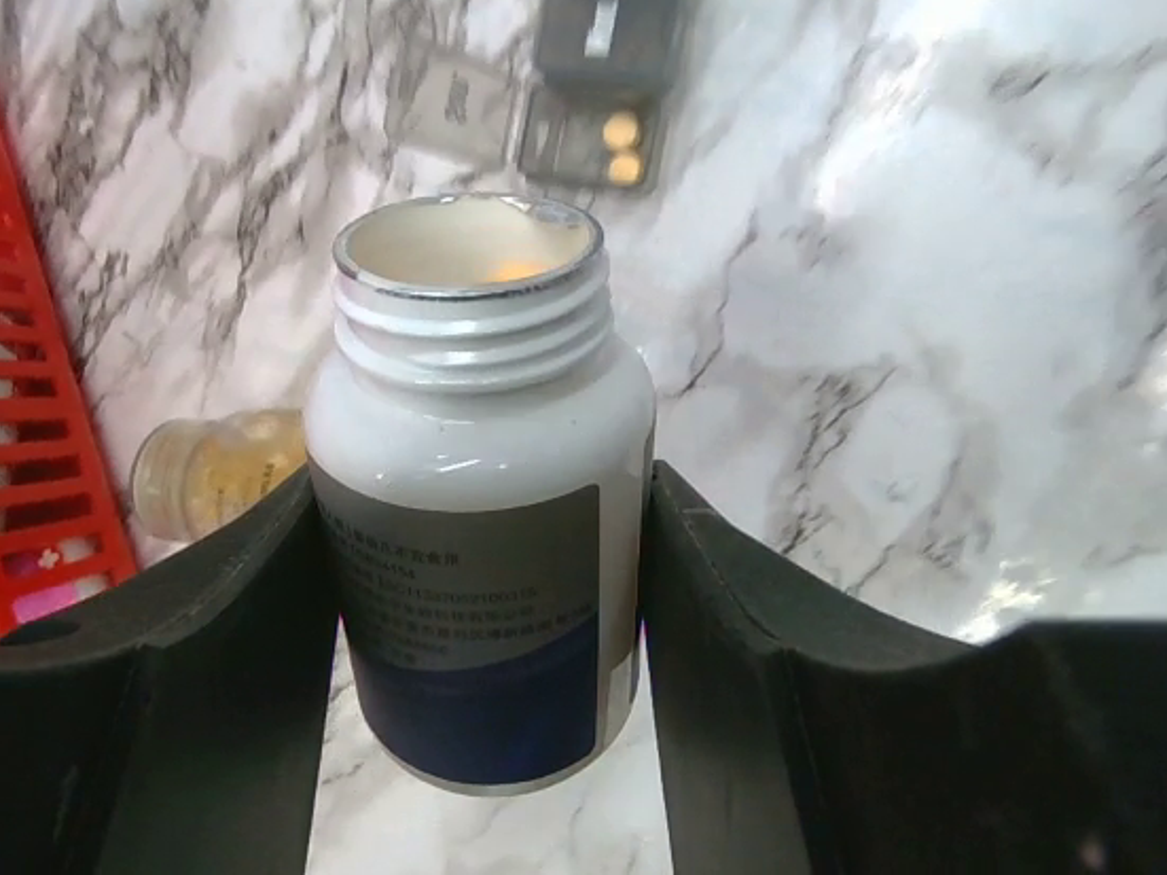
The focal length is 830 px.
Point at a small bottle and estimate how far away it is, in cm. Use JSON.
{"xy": [202, 471], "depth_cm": 24.5}
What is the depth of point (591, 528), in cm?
10.6
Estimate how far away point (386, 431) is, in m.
0.10
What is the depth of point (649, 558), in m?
0.13
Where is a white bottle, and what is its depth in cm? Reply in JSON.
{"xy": [479, 409], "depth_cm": 10.0}
